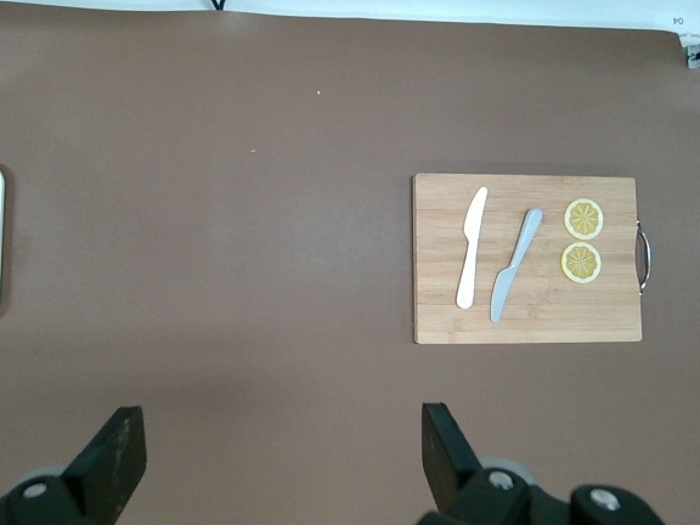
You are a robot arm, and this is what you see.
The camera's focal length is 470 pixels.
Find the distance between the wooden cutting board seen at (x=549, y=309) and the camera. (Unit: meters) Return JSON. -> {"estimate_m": 0.664}
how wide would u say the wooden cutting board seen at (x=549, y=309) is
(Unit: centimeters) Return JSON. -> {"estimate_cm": 32.6}
